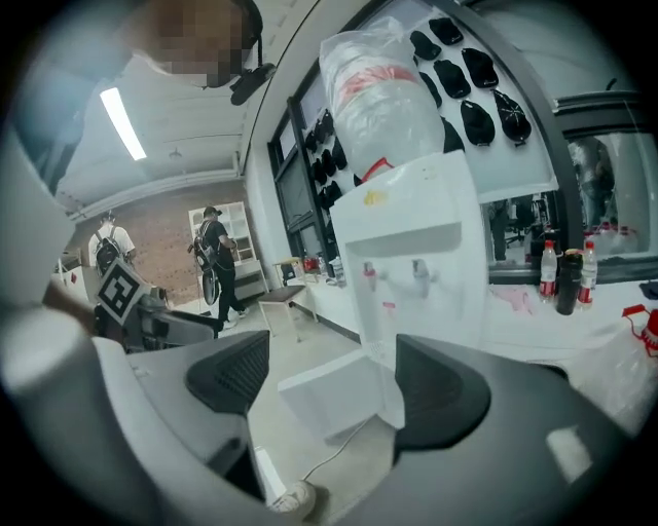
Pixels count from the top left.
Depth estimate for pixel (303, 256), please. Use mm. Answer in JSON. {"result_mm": 2210}
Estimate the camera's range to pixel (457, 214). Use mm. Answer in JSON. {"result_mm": 162}
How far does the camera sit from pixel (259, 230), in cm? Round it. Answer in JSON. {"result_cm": 259}
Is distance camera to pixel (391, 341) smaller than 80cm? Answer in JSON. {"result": true}
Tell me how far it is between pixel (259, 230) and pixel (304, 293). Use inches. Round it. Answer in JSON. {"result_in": 67}
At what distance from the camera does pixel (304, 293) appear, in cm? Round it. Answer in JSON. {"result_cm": 152}
